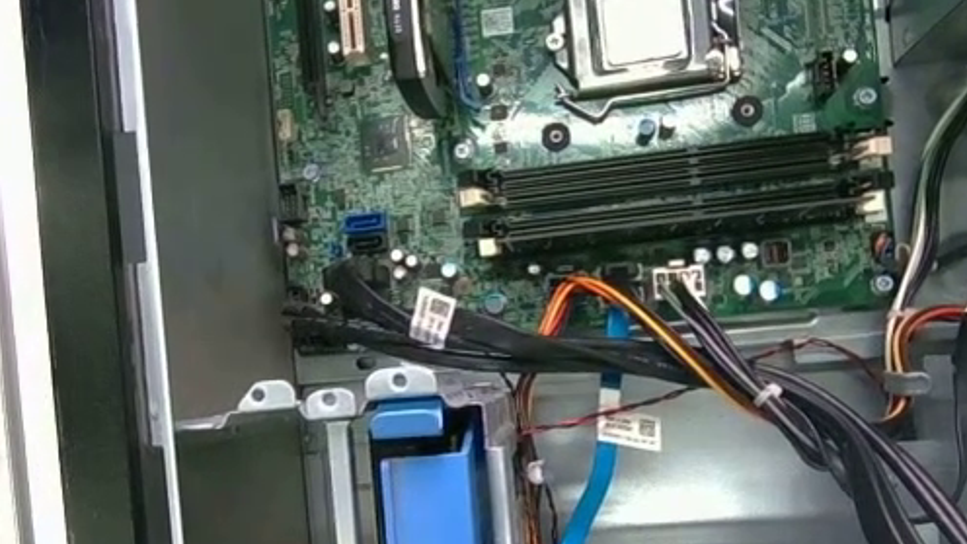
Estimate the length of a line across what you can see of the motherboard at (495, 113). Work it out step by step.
Physical size ≈ 24.7 cm
Edge pixels: (275, 113), (886, 113)
Size in the image = 886 − 275 = 611 px
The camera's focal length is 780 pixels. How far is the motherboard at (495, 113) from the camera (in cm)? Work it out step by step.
Depth = focal length × physical size ÷ size in the image = 780 × 24.7 ÷ 611 = 31.5 cm
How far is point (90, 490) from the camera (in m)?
0.184
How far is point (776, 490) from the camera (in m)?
0.323
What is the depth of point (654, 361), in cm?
26.4
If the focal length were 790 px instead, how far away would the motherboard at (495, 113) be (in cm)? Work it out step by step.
Depth = focal length × physical size ÷ size in the image = 790 × 24.7 ÷ 611 = 31.9 cm
